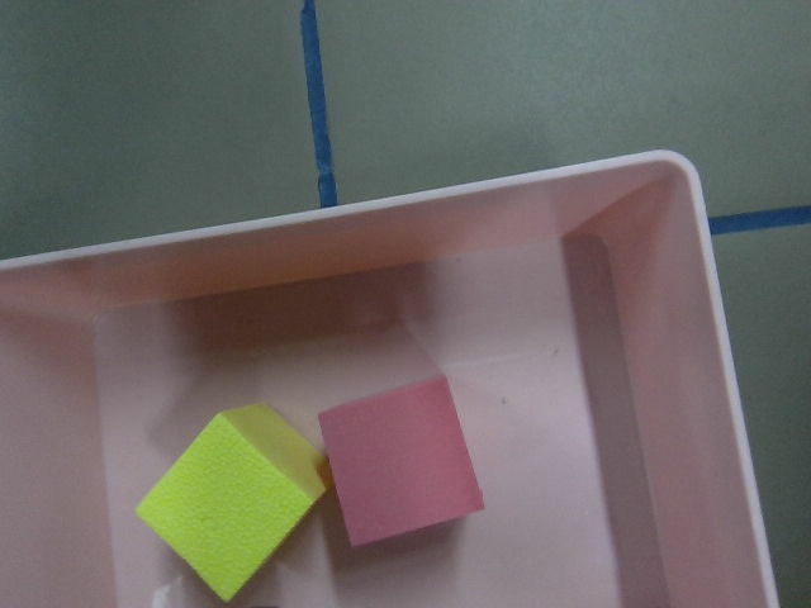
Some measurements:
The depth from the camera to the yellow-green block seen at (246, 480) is 27.1 cm.
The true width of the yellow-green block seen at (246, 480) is 8.2 cm.
